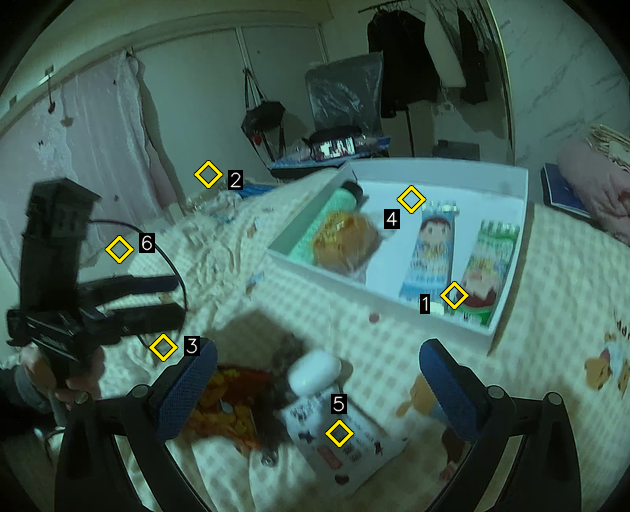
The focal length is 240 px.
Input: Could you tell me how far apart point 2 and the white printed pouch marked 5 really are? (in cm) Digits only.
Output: 164.2
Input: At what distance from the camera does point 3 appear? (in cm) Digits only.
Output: 30.2
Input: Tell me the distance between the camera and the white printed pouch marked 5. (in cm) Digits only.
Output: 12.9
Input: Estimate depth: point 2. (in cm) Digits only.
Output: 140.1
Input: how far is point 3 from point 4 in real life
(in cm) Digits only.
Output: 40.5
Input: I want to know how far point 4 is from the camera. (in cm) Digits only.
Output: 27.5
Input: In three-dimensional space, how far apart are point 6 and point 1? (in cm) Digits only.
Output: 162.1
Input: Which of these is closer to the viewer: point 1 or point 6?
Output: point 1
